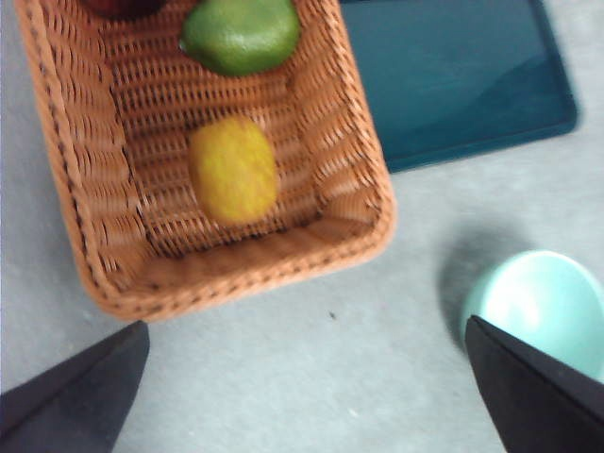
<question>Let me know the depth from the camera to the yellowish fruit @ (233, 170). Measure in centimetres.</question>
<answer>I'd say 26.8 cm.</answer>
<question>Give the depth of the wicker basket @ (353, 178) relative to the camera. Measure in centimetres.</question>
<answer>I'd say 29.7 cm.</answer>
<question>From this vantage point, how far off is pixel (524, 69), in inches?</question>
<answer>Looks like 16.3 in.</answer>
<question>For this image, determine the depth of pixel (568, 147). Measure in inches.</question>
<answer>16.5 in or so.</answer>
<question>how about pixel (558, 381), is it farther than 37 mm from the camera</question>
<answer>Yes</answer>
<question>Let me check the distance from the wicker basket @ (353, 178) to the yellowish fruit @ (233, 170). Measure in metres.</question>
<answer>Estimated: 0.083 m.</answer>
